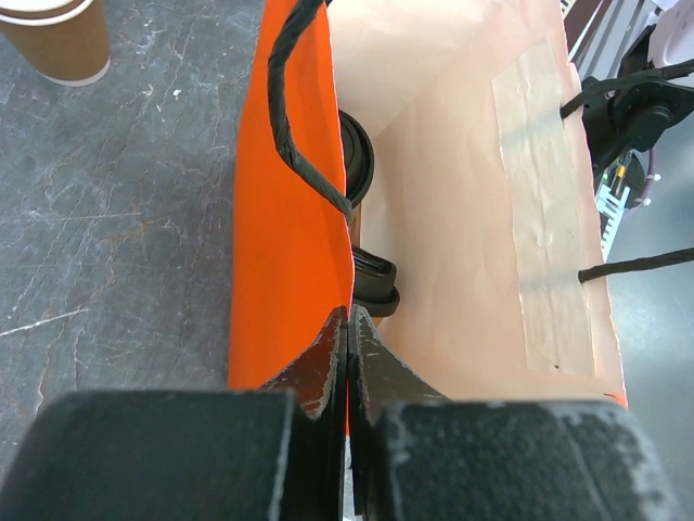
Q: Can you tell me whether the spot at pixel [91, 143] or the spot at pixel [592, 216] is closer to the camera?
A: spot at pixel [592, 216]
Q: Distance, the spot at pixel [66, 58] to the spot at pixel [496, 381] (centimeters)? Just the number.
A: 39.2
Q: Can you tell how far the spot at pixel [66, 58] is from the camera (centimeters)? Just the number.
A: 33.3
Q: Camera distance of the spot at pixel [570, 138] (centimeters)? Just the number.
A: 20.3
